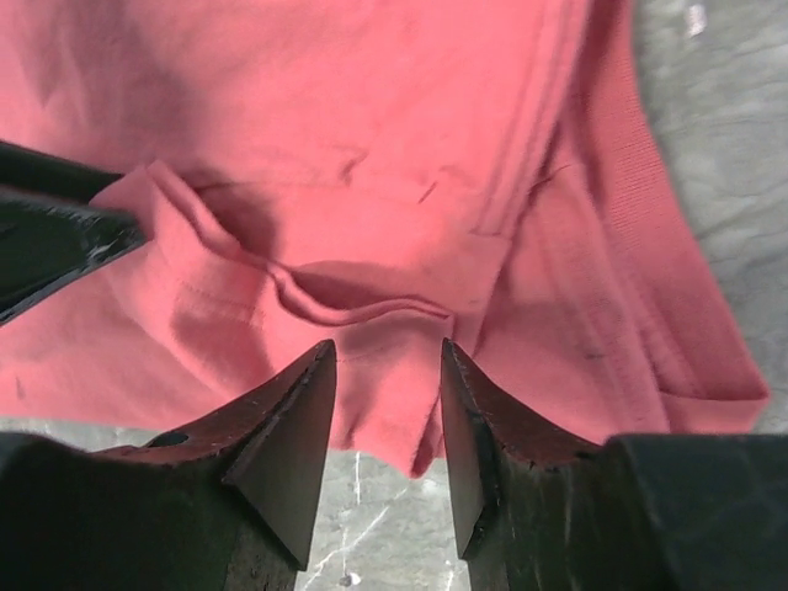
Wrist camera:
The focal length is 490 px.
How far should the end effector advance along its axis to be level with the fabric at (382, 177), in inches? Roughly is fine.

Approx. 2 inches

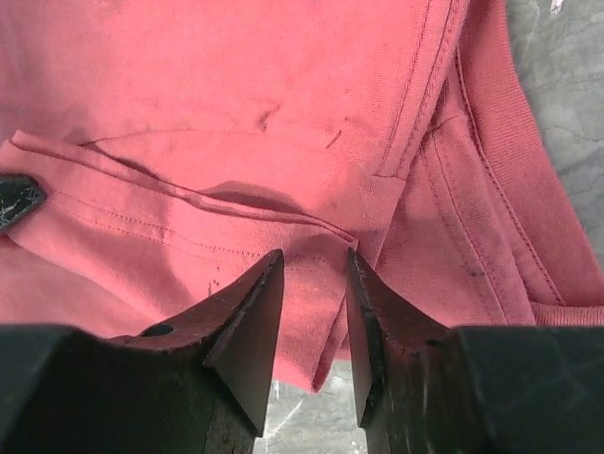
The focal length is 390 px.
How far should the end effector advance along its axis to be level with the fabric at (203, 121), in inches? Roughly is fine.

Approx. 2 inches

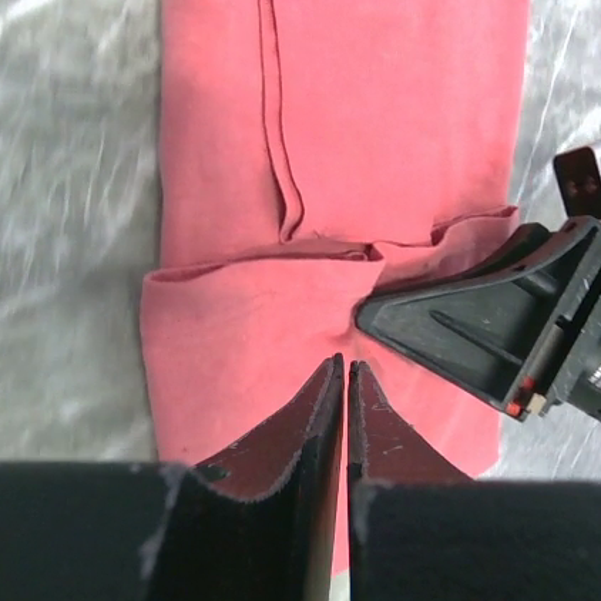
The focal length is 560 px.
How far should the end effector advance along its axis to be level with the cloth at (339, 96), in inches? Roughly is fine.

Approx. 6 inches

